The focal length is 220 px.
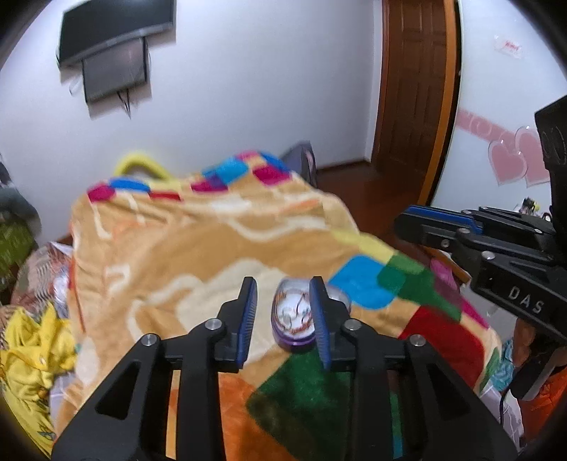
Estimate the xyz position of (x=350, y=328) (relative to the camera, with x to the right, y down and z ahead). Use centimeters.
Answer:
(2.5, 3.8, 7.3)

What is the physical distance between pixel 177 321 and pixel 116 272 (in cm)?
23.0

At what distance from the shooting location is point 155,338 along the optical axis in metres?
0.06

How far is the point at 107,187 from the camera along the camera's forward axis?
48.1 centimetres

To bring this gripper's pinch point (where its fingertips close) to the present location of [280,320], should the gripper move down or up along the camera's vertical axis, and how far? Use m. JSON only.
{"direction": "down", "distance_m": 0.073}

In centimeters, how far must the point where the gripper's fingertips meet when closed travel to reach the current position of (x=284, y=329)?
12.7

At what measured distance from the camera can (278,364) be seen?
0.706 ft

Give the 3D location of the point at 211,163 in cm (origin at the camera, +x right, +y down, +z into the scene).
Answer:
(-48.0, -43.3, 135.6)

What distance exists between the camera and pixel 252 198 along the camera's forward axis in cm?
65.1

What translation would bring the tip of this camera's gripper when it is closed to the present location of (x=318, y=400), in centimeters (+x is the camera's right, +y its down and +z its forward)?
(3.7, 14.5, 4.4)

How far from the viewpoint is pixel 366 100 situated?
1679 mm

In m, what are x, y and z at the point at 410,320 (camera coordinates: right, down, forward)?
(0.170, 0.123, 0.238)

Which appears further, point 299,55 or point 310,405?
point 299,55

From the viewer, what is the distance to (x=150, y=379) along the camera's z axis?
4.6 centimetres

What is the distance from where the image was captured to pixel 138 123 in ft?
3.12

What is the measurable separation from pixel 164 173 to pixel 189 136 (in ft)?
0.90

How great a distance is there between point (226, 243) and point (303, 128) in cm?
146.1

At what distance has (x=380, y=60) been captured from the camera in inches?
54.32

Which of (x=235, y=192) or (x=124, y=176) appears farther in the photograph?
(x=124, y=176)

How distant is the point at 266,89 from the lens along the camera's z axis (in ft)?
4.05

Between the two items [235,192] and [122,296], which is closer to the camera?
[122,296]

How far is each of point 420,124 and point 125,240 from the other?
197.9 cm

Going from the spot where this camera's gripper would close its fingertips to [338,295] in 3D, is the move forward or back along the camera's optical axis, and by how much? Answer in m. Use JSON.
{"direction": "forward", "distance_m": 0.130}

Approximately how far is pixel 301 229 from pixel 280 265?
103mm

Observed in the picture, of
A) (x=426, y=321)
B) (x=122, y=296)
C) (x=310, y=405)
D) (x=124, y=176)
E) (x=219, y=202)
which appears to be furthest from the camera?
(x=124, y=176)

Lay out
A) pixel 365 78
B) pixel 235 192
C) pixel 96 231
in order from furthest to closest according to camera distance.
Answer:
pixel 365 78 → pixel 235 192 → pixel 96 231

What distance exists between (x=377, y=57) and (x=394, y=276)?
2069 millimetres
